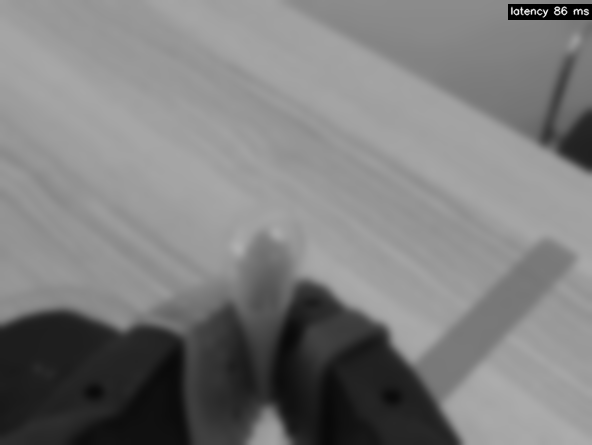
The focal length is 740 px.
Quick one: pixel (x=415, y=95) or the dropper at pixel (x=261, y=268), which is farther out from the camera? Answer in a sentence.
Between the dropper at pixel (x=261, y=268) and pixel (x=415, y=95), the greater distance from the camera belongs to pixel (x=415, y=95).
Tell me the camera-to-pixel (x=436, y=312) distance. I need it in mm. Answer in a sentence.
From the viewpoint of this photo, pixel (x=436, y=312) is 317 millimeters away.
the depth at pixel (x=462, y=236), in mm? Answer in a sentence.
Pixel (x=462, y=236) lies at roughly 351 millimeters from the camera.
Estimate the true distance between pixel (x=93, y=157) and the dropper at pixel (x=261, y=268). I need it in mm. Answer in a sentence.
Between pixel (x=93, y=157) and the dropper at pixel (x=261, y=268), the distance is 299 millimeters.
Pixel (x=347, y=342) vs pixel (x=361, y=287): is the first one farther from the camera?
no
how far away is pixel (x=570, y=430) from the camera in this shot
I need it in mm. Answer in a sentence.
From the viewpoint of this photo, pixel (x=570, y=430) is 278 millimeters away.
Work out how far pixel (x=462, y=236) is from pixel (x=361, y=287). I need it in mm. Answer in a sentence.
From pixel (x=462, y=236) to pixel (x=361, y=287) it is 61 millimeters.
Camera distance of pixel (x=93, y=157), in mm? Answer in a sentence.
Along the camera's viewing axis, pixel (x=93, y=157) is 376 millimeters out.
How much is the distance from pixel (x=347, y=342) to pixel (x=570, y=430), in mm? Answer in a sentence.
The estimated distance from pixel (x=570, y=430) to pixel (x=347, y=342) is 217 millimeters.
